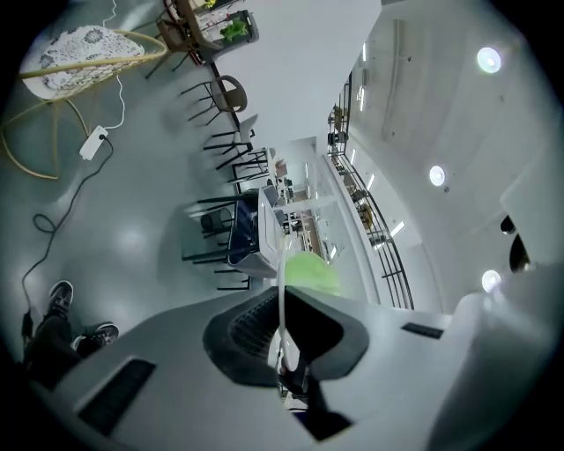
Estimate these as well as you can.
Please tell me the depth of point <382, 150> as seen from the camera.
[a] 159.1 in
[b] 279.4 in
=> a
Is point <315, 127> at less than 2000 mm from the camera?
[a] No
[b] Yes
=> a
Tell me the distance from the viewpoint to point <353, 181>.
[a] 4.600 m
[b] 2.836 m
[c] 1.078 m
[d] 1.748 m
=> a
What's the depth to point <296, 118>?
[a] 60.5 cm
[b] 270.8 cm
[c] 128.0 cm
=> b
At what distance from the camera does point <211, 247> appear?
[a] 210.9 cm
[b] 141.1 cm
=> b
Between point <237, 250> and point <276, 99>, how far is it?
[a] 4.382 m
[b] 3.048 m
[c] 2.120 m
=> b
